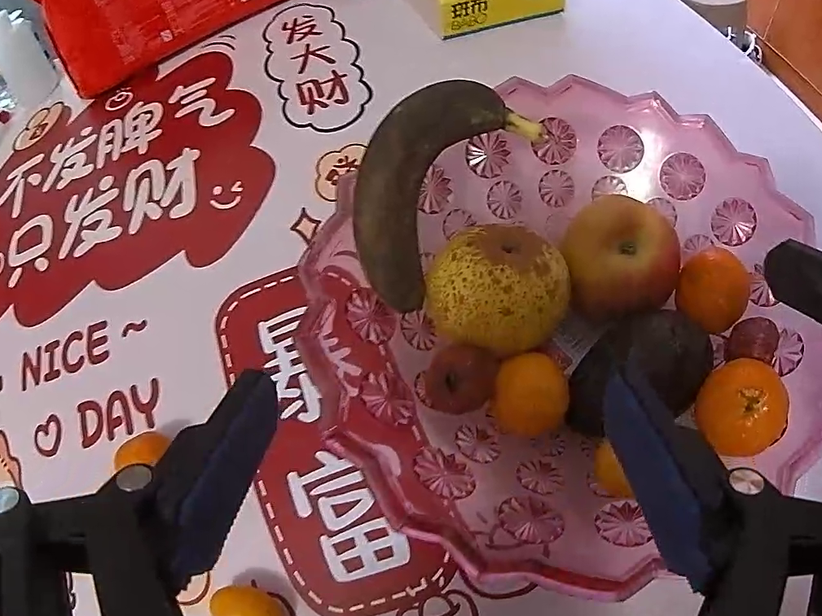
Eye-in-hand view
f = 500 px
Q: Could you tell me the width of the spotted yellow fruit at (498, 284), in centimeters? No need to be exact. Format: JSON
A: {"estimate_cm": 7}
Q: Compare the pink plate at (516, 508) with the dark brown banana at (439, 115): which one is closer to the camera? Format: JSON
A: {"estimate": "pink plate"}
